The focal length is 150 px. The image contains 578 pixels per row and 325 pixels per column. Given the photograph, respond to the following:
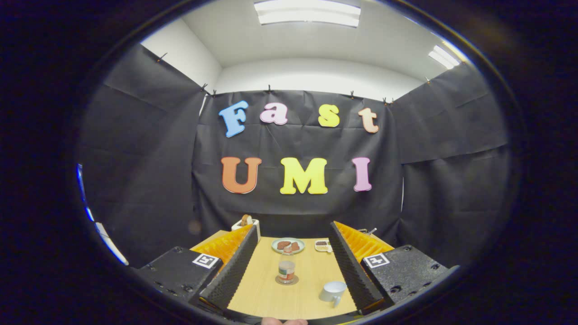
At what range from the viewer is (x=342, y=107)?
0.78 m

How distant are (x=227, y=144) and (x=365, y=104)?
90.6 centimetres

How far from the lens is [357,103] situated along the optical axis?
0.78 metres

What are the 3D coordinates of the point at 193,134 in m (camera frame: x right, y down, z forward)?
(-0.672, -0.260, 0.808)

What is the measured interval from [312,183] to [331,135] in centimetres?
32.5

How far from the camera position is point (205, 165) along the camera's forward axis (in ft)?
2.70

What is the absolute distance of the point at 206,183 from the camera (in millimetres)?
824

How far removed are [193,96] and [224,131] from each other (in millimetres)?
431

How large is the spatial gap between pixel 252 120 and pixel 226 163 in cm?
33.2

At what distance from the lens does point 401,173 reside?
0.77m

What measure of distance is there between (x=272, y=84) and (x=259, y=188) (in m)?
0.84

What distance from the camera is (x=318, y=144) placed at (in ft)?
2.63

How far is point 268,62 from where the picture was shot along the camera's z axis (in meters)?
0.90

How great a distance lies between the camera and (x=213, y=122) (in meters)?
0.81

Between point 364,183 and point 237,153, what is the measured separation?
0.78 metres

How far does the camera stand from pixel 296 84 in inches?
34.82

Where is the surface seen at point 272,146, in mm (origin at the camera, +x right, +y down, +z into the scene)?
(-118, -136, 805)

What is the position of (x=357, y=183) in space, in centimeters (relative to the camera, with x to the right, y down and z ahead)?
(37.1, 10.0, 79.9)
